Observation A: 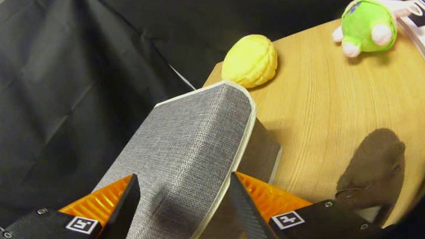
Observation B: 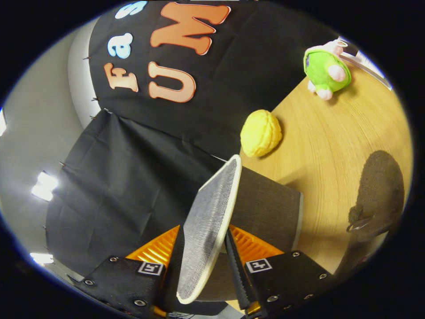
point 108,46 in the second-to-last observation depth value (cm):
80
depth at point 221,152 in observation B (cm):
114
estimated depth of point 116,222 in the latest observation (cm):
70
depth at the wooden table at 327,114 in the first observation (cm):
31
